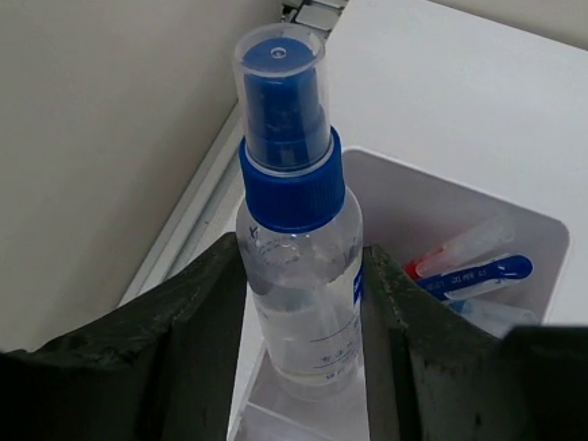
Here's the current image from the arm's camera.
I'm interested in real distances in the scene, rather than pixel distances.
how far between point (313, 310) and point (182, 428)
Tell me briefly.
Estimated: 2.1 in.
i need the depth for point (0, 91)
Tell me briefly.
Depth: 8.3 in.
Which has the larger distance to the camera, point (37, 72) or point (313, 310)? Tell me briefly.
Looks like point (37, 72).
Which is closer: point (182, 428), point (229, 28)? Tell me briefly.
That would be point (182, 428).
